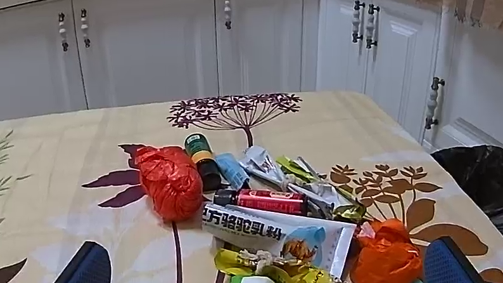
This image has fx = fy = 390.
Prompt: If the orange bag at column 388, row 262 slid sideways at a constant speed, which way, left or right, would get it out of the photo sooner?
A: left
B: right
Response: B

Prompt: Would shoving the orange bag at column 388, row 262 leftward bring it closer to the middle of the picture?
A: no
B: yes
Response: B

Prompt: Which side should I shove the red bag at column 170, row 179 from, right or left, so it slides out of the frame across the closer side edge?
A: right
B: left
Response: A

